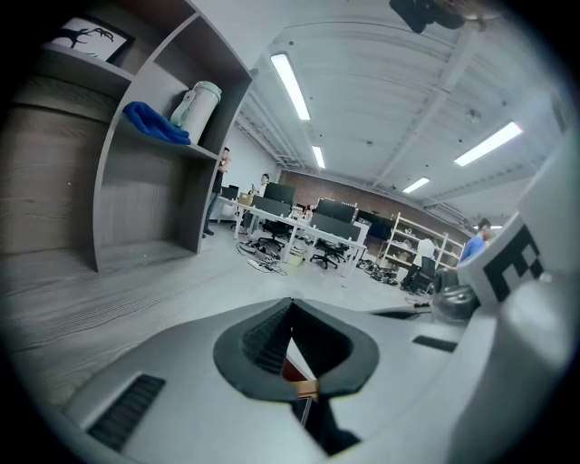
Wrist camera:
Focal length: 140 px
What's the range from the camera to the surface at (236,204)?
104in
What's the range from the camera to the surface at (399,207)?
154in
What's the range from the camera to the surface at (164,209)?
13in
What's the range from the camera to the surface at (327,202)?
87in
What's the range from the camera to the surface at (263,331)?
3in
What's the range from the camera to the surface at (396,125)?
63in
